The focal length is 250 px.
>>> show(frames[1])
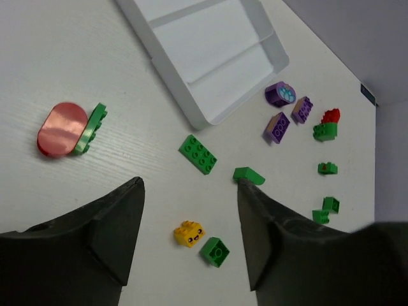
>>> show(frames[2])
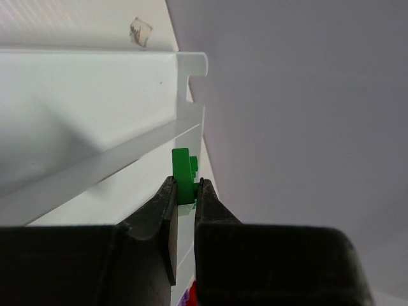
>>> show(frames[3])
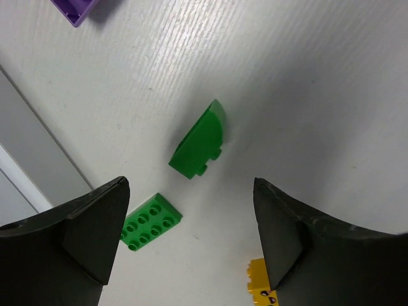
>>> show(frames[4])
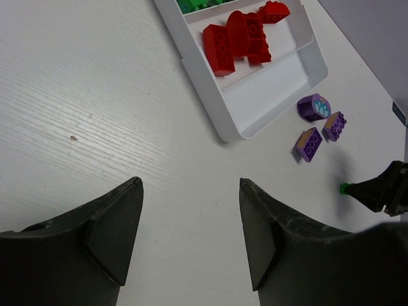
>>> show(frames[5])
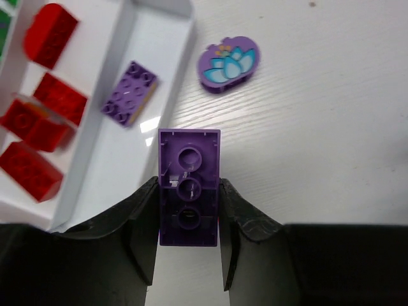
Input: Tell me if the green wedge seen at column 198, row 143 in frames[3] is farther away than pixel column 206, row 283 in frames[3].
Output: no
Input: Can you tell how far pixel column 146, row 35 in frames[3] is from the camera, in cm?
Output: 16.6 centimeters
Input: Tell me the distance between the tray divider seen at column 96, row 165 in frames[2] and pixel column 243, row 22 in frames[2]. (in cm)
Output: 18.7 centimeters
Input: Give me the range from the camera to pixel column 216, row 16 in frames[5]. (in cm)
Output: 27.0 centimeters
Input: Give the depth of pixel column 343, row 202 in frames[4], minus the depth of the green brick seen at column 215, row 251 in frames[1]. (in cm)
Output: 16.0 centimeters
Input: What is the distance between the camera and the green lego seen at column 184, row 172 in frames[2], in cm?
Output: 13.7 centimeters
